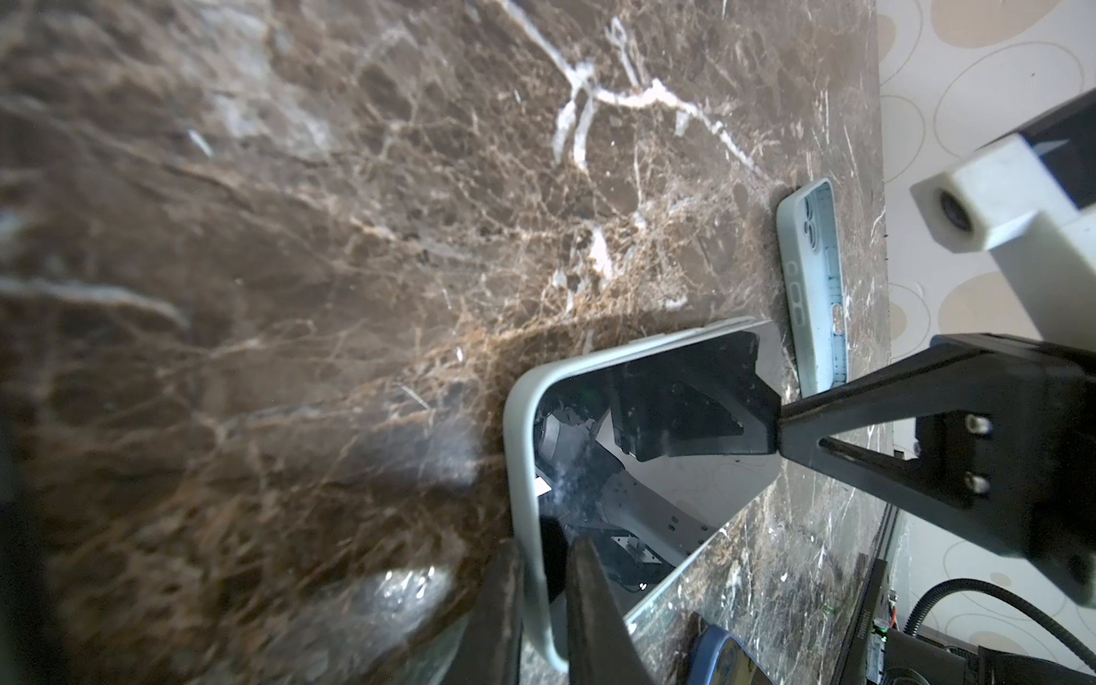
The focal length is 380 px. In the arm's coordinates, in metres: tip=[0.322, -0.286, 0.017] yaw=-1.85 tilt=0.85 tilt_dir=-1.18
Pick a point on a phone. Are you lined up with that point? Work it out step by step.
Phone: at (641, 426)
Spot straight below the gripper: (539, 564)
Offset right in the image ≈ 0.040 m
Offset up in the image ≈ 0.026 m
Image right, in the arm's axes = (cos(yaw), sin(yaw)) = (cos(-1.85), sin(-1.85)) = (-0.276, -0.961)
Image up, in the arm's axes = (-sin(yaw), cos(yaw)) = (0.961, -0.276)
Move = offset right · image right + offset up · image up = 0.040 · (-0.276, -0.961) + 0.026 · (0.961, -0.276) = (0.014, -0.046) m
New position = tip + move = (0.322, -0.286) + (0.014, -0.046) = (0.336, -0.332) m
Distance to move = √(0.014² + (-0.046)²) = 0.048 m
Lined up (within 0.02 m)? 0.048 ≥ 0.02, so no
